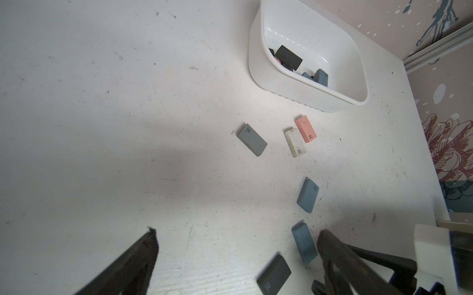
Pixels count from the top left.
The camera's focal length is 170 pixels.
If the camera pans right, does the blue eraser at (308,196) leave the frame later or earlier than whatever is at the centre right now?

later

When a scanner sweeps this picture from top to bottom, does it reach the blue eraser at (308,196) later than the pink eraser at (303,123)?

yes

